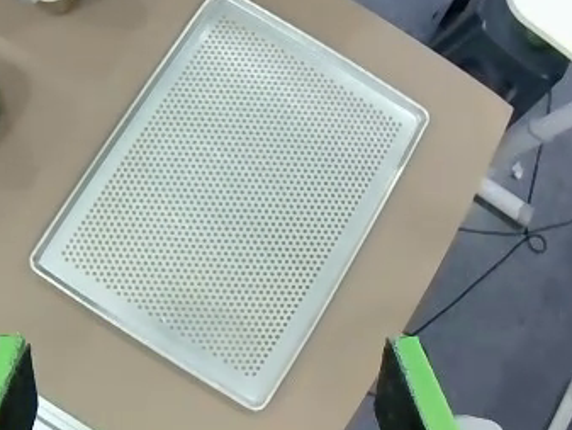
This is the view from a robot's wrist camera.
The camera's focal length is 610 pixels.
> Measure the width of the perforated metal tray seen at <228, 192> from the image. Measure in centimeters. A rough figure will do. Don't use digits.
thirty-one centimetres
> Compute the depth of the perforated metal tray seen at <228, 192> in camera coordinates. Measure in centimeters. A rough figure will do. Don't use digits.
sixty-nine centimetres
